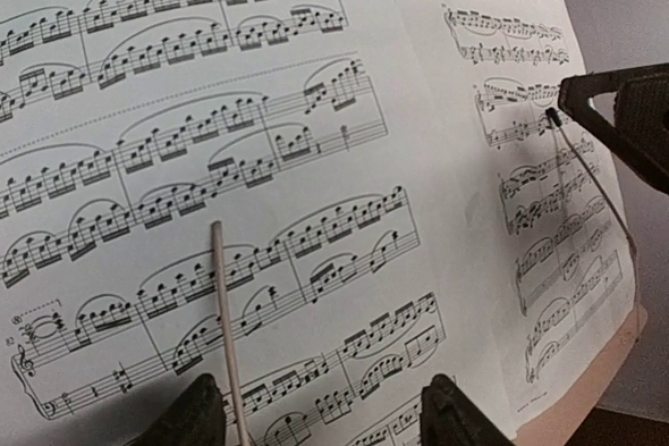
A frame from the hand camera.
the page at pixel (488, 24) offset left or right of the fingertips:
3.7in to the right
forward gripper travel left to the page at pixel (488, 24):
5.9in
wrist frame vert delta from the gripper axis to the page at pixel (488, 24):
3.9in up
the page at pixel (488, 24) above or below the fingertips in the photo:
above
